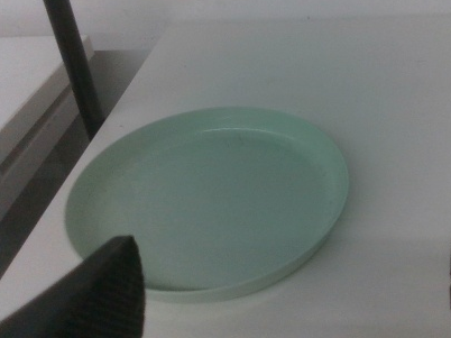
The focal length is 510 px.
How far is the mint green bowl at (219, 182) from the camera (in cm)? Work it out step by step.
Actual span: about 18.2 cm
Edges: (67, 204), (343, 204)
Span in pixels = 343 - 67 = 276 px
Depth = focal length * actual span / span in pixels = 510 * 18.2 / 276 = 33.6 cm
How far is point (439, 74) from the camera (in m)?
0.495
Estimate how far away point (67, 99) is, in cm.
55.8
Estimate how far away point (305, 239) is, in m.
0.312
